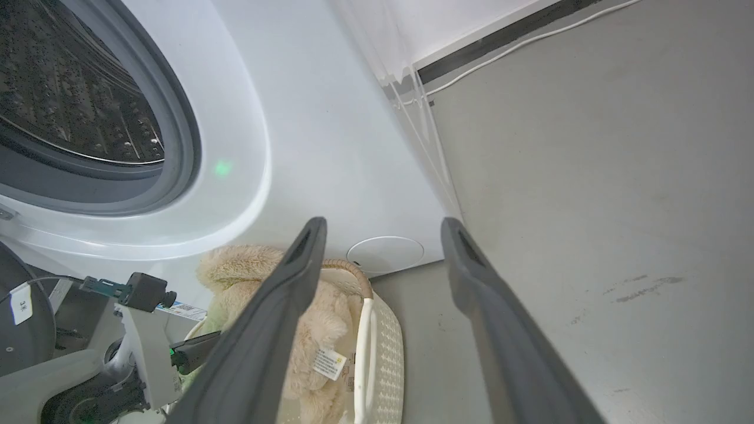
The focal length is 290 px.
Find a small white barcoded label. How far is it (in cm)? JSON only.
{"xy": [329, 361], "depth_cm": 36.0}
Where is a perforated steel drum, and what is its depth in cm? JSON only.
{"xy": [76, 88], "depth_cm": 42.4}
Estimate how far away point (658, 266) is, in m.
0.34
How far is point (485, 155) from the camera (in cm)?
55.9
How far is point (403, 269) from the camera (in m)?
0.50
